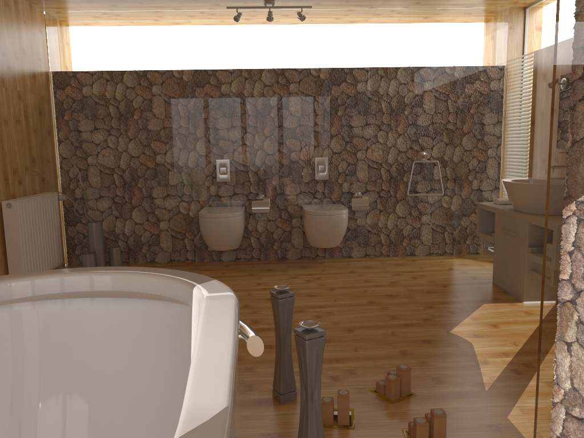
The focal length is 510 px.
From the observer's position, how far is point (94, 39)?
14.1ft

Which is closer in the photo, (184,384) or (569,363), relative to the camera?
(184,384)

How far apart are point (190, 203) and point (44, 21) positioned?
195 centimetres

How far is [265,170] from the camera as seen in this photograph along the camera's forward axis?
4.53m

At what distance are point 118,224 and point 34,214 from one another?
877 mm

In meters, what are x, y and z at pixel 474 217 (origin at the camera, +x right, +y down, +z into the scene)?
(1.69, -0.02, 4.67)

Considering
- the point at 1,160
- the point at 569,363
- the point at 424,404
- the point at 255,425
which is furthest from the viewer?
the point at 1,160

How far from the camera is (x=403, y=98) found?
4.49 m

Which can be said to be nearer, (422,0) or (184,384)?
(184,384)

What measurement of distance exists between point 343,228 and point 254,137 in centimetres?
114

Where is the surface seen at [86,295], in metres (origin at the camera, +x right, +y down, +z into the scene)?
(-0.57, 0.21, 1.41)

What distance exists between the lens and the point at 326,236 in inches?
165

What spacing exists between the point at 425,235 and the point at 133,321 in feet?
12.0

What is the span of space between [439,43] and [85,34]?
305cm

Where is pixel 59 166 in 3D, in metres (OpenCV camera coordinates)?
(-2.05, -0.46, 4.45)

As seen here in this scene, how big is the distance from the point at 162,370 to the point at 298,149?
3316 millimetres

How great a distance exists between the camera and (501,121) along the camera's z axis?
4.55m

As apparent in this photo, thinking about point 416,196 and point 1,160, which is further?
point 416,196

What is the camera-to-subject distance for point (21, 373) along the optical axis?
1391 millimetres

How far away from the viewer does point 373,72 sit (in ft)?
14.6

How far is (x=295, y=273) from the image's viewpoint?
4167 mm

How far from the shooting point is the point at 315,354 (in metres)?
1.59

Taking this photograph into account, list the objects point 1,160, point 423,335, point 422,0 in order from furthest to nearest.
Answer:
point 422,0
point 1,160
point 423,335
